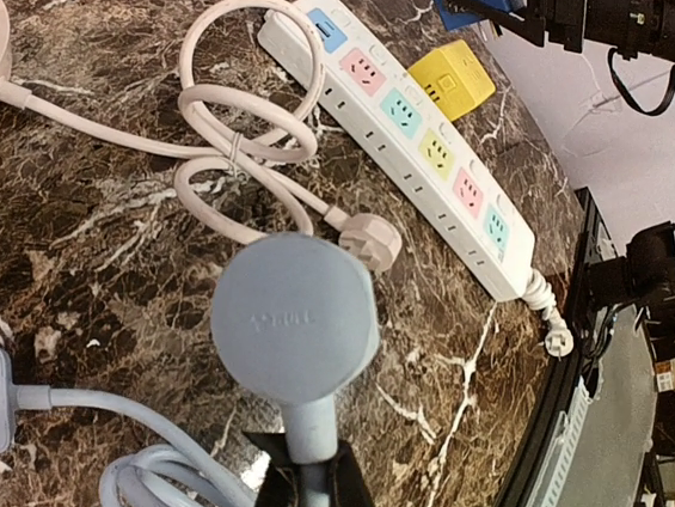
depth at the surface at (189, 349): 0.189 m
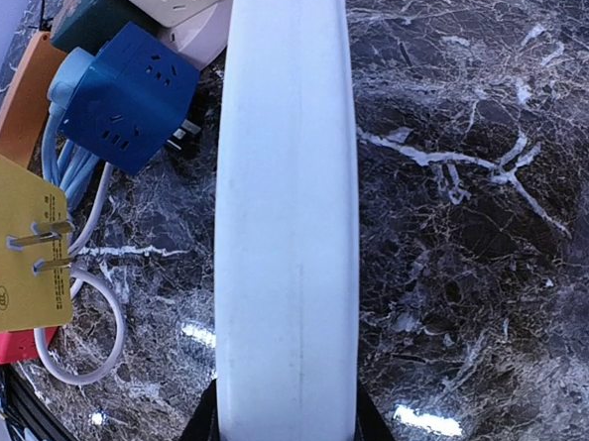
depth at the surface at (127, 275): 0.228 m
